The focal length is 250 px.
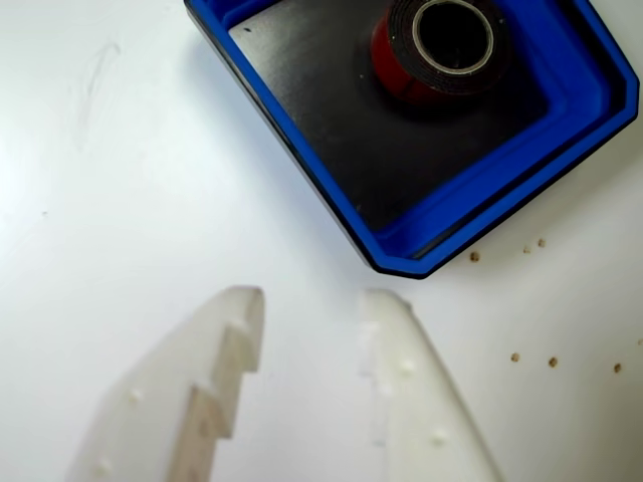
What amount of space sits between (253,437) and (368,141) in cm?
19.1

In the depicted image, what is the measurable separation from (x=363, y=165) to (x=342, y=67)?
0.07m

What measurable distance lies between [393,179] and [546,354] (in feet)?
0.47

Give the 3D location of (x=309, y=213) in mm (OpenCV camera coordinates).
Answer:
(-3, -17, 152)

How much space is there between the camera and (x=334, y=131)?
0.515ft

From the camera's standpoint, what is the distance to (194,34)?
159mm

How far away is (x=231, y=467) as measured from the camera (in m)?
0.14

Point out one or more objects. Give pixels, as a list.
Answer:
- red roll (402, 51)

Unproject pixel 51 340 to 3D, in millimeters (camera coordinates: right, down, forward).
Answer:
(-157, 60, 145)

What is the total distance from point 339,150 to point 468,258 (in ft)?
0.35

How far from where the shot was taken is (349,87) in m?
0.16

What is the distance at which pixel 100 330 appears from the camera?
0.478ft

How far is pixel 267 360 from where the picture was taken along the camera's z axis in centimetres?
14.7

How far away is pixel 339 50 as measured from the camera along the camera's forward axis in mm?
160

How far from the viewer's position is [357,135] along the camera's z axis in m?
0.16
